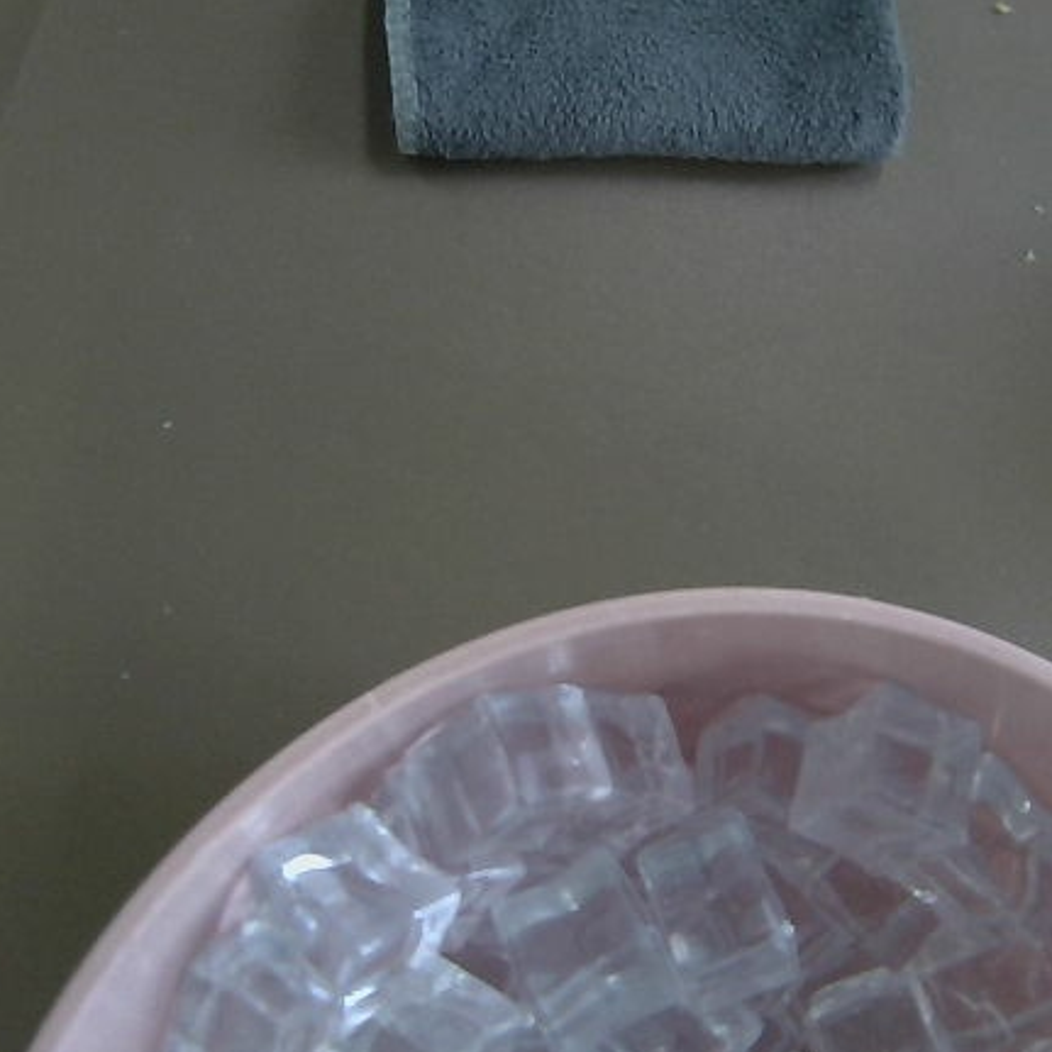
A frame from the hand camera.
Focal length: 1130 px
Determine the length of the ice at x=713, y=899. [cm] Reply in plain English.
Based on the photo, the length of the ice at x=713, y=899 is estimated at 3.2 centimetres.
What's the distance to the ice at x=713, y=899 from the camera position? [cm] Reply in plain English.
Measured from the camera, the ice at x=713, y=899 is 19.3 centimetres away.
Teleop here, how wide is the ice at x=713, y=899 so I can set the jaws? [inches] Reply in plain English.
The ice at x=713, y=899 is roughly 0.8 inches across.
